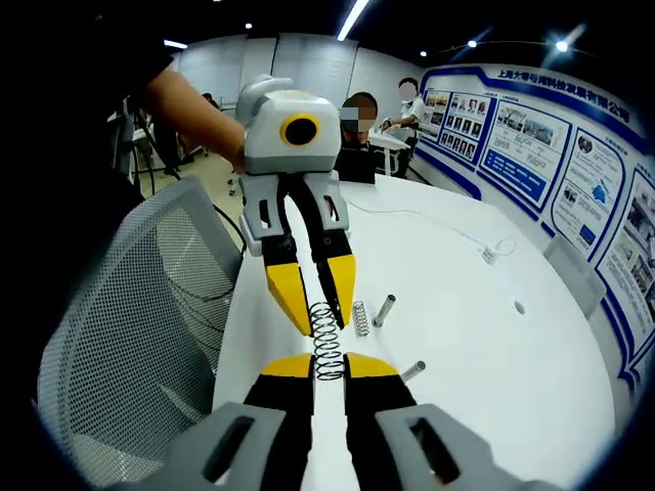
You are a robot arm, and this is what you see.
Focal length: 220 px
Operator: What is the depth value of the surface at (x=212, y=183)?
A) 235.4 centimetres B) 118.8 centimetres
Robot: A
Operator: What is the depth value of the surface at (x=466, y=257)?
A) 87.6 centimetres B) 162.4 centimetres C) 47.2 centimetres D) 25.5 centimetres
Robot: C
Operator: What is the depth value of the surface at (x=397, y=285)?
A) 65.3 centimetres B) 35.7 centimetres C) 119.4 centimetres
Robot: B
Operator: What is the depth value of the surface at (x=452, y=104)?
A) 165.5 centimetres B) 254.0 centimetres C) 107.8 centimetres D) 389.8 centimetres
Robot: B
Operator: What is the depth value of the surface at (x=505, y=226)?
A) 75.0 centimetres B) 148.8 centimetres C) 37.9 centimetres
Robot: A
